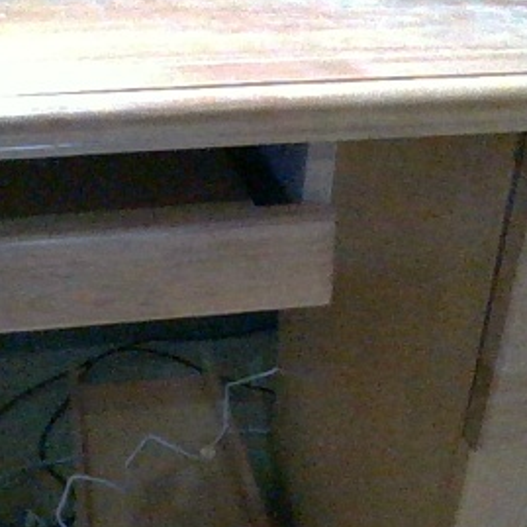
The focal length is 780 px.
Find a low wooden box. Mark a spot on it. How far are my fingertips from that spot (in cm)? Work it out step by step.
Where the fingertips would meet: at (277, 515), depth ≈ 10.0 cm
Low wooden box: at (187, 522), depth ≈ 100.6 cm
Forward = object depth - fingertip depth = 100.6 - 10.0 = 90.6 cm
Right of the fingertips ≈ -4.5 cm
Down from the fingertips ≈ 21.2 cm
Total distance = √(forward² + right² + down²) = √(90.6² + (-4.5)² + 21.2²) = 93.2 cm
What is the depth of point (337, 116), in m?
0.318
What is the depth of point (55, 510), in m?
1.090
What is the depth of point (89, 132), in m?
0.303
